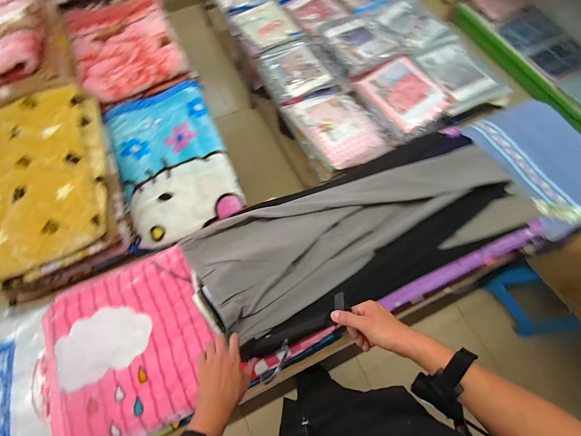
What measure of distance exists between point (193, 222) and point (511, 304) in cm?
148.4

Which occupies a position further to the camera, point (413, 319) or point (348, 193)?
point (413, 319)

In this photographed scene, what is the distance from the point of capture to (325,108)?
3.965ft

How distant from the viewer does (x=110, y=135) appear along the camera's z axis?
1.13 meters

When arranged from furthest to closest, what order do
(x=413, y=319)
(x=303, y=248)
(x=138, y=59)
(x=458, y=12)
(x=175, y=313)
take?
(x=458, y=12) > (x=413, y=319) > (x=138, y=59) > (x=175, y=313) > (x=303, y=248)

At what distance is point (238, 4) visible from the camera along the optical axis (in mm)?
1368

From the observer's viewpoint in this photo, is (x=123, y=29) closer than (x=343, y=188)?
No

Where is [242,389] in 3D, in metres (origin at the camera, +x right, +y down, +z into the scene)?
(-0.093, 0.337, 0.537)

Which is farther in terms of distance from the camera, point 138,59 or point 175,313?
point 138,59

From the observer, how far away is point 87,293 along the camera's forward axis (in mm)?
876

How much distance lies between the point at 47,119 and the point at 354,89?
1209 mm

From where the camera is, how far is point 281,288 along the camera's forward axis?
75.7cm

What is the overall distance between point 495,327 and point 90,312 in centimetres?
171.5

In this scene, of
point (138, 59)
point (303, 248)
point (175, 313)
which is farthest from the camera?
point (138, 59)

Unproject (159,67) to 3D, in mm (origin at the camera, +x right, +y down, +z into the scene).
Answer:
(-576, -666, 1211)

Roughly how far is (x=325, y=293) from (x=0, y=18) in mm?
1524

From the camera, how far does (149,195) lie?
1047 millimetres

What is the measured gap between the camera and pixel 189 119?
1173mm

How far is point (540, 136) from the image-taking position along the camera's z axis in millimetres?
1006

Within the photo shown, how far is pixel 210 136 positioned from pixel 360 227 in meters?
0.73

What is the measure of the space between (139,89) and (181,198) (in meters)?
0.59

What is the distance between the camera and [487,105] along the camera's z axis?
1.20m

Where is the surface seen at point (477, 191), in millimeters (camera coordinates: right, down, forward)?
(549, -78, 807)
